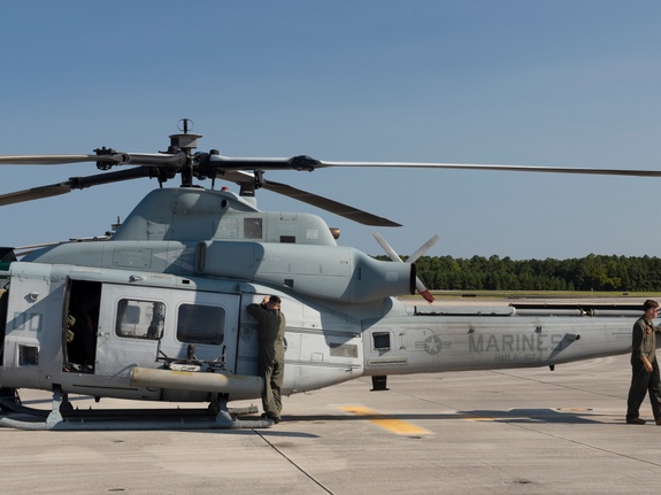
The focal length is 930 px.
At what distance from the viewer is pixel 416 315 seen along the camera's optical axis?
43.1ft

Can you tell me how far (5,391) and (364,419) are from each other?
193 inches

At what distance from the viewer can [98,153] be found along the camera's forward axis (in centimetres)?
1072

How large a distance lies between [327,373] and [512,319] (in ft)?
9.36

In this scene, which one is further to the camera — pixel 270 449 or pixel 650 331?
pixel 650 331

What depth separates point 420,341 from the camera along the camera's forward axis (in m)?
13.0

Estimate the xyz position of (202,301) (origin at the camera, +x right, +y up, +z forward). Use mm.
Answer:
(-1656, -700, 11974)

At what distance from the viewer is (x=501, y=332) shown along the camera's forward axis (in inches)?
521

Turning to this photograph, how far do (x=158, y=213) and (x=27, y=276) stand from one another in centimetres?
191

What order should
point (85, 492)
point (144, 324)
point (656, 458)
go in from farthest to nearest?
1. point (144, 324)
2. point (656, 458)
3. point (85, 492)

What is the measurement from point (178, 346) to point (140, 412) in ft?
4.17

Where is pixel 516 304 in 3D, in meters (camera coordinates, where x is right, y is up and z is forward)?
(2.87, -0.89, 14.36)

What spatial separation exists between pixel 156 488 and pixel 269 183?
5728 millimetres

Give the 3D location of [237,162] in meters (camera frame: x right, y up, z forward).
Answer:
(-1.19, 1.08, 11.75)

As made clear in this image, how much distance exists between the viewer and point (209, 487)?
801cm

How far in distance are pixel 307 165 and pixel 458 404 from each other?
6.04 meters

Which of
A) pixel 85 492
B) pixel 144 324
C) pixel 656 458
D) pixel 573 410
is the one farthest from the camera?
pixel 573 410

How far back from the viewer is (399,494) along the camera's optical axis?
25.8 feet

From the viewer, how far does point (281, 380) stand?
12.0 m

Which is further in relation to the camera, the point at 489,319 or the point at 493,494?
the point at 489,319

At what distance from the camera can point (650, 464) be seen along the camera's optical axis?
31.1ft

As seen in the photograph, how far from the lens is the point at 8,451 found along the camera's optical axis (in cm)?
969

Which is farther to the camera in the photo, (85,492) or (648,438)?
(648,438)
